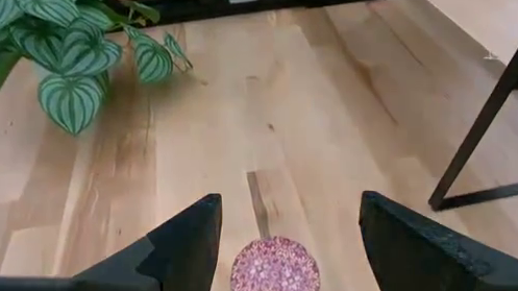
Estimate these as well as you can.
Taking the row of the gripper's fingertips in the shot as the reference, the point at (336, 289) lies below it.
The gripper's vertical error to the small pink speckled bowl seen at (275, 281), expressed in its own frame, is 4 inches down.
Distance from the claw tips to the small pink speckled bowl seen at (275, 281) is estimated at 5 inches.
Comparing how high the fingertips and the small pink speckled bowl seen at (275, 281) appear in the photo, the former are higher.
